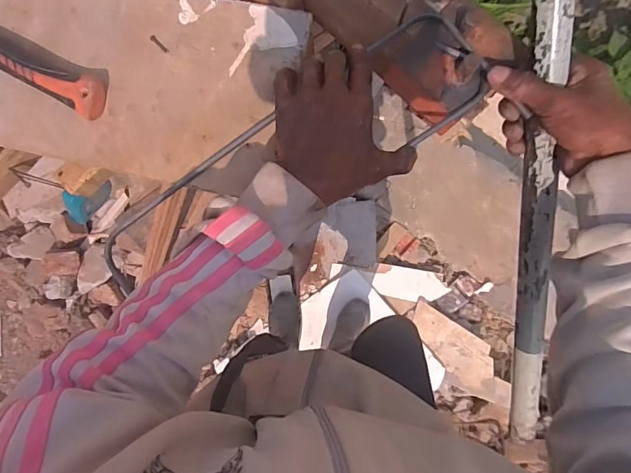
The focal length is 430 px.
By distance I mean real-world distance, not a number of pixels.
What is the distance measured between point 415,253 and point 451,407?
1.603 ft

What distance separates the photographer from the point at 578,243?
0.389m

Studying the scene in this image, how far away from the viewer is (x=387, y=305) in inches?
55.33

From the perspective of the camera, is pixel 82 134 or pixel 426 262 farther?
pixel 426 262

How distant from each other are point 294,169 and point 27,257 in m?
1.404

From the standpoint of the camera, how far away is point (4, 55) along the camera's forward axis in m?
0.400

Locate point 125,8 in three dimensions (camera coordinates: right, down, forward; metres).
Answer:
(-0.205, -0.246, 0.436)

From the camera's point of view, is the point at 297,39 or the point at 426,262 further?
the point at 426,262

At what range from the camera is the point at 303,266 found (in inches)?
55.90

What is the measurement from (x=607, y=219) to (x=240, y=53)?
0.360m

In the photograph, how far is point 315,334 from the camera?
140.9 cm

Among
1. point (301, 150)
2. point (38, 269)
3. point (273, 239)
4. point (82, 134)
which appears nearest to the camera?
point (273, 239)

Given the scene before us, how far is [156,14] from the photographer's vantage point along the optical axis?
43.6cm

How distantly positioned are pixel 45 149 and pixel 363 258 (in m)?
1.099

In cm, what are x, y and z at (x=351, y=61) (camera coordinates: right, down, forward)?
(3.2, -16.5, 41.1)

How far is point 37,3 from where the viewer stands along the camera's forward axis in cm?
43.4

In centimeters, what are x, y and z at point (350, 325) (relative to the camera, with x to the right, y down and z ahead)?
(9.7, 27.4, 136.7)

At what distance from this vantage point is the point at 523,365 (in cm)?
55.7

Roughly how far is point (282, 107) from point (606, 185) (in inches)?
10.61

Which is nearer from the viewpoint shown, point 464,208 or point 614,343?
point 614,343

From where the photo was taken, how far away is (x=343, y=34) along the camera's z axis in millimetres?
472

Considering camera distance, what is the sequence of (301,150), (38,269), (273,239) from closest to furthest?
(273,239) < (301,150) < (38,269)

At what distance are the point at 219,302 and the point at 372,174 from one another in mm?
176
